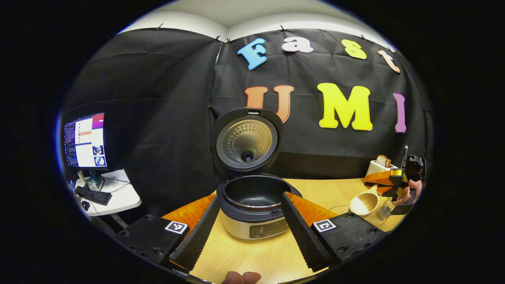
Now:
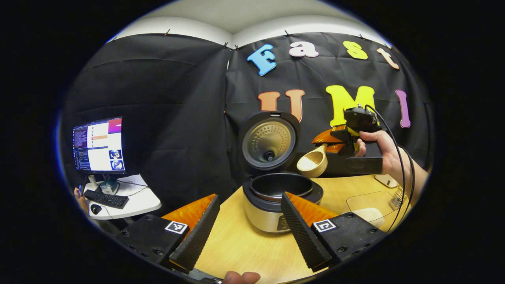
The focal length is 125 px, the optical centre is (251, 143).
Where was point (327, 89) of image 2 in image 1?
[319, 86]
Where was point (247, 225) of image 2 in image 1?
[221, 230]
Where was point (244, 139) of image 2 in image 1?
[219, 138]
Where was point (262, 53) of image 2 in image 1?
[253, 46]
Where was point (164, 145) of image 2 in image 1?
[147, 140]
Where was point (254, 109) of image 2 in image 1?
[237, 105]
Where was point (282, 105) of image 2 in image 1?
[269, 100]
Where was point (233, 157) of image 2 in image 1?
[216, 154]
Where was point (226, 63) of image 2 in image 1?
[215, 56]
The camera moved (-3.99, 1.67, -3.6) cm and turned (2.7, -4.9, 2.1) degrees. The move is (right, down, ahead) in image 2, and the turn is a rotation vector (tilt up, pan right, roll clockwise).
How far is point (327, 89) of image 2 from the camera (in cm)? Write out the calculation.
In image 1: (319, 86)
Lens distortion: too large to triangulate
Depth ~ 57.2 cm
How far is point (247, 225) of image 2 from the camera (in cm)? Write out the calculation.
In image 1: (221, 230)
Lens distortion: too large to triangulate
Depth ~ 32.7 cm
